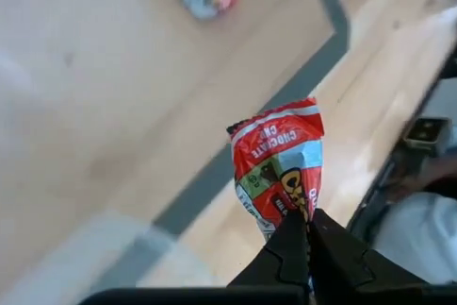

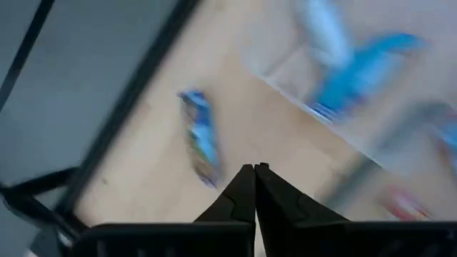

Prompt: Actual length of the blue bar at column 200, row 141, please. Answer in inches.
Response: Roughly 5.2 inches

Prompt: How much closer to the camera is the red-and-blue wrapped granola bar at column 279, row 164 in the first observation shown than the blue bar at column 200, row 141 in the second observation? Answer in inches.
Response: 8.1 inches

